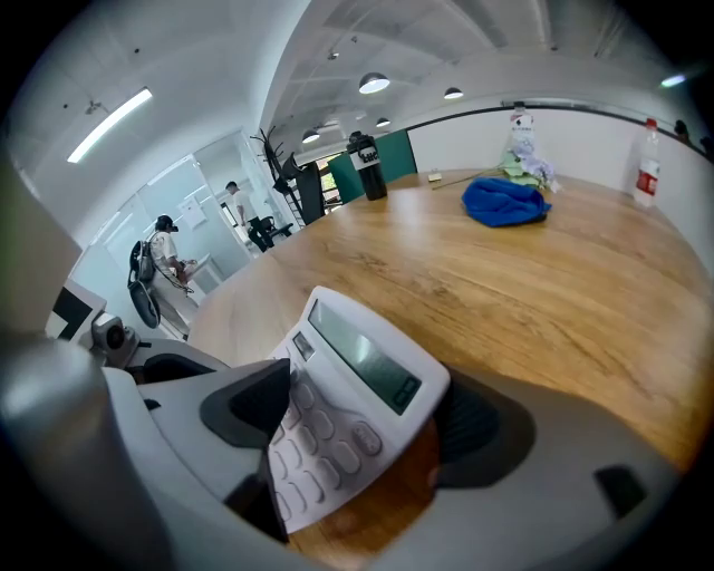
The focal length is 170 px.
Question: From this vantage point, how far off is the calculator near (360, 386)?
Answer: ~3.1 in.

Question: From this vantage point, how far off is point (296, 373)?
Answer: ~4.5 in.

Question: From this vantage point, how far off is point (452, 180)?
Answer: ~17.2 in.

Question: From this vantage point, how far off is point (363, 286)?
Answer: ~7.7 in.

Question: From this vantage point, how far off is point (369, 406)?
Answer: ~2.8 in.

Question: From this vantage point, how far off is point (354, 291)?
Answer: ~7.6 in.

